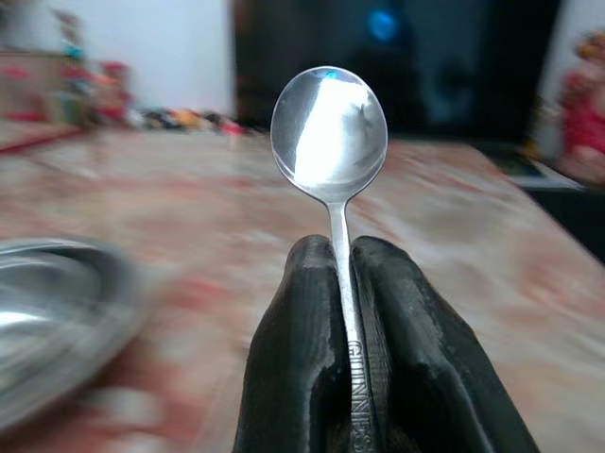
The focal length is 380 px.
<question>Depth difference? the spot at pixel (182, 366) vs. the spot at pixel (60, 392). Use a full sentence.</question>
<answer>The depth offset of the spot at pixel (182, 366) relative to the spot at pixel (60, 392) is 2.6 in.</answer>
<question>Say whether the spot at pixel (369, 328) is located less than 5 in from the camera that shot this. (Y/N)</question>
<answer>Y</answer>
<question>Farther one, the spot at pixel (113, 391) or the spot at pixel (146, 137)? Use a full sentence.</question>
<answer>Comparing the spot at pixel (113, 391) with the spot at pixel (146, 137), the object at greater depth is the spot at pixel (146, 137).</answer>
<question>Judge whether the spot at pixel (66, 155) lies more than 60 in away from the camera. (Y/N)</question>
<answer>N</answer>
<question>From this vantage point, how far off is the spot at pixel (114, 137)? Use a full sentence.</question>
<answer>From the viewpoint of this photo, the spot at pixel (114, 137) is 34.4 in away.</answer>
